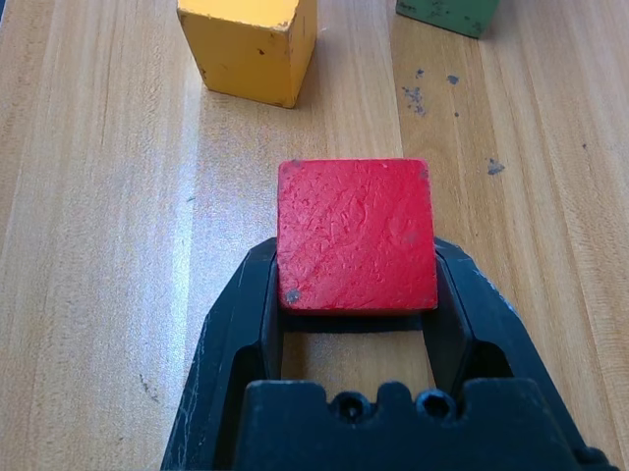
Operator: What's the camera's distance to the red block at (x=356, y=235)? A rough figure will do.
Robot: Approximately 0.10 metres.
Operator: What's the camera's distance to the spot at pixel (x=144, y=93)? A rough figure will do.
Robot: Approximately 0.16 metres.
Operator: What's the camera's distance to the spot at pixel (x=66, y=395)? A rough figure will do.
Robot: Approximately 0.13 metres.
